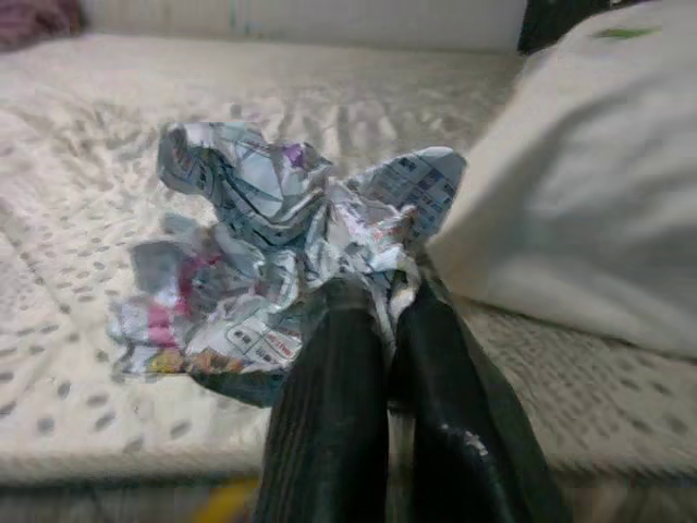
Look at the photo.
Given 7 cm, is the crumpled printed paper wrapper at pixel [271, 251] nearer the camera than that? Answer in JSON. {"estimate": false}
Quick one: the spot at pixel [411, 342] or the spot at pixel [26, 357], which is farther out from the camera? Answer in JSON. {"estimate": "spot at pixel [26, 357]"}
I want to know how far the spot at pixel [45, 385] is from the camera. Give it in cm. Roughly is fine. Answer in JSON. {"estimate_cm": 19}
Could you estimate how far the spot at pixel [104, 258] is from the camera? Give it in cm. Roughly is fine. Answer in JSON. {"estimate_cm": 27}
Please compute the straight-line distance between the crumpled printed paper wrapper at pixel [271, 251] and the spot at pixel [45, 385]. Give it in cm. Roughly is fine. Answer in JSON. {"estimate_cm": 14}
what is distance of the spot at pixel [537, 173] to the camera
Give it in cm. Roughly is fine. Answer in JSON. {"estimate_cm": 22}
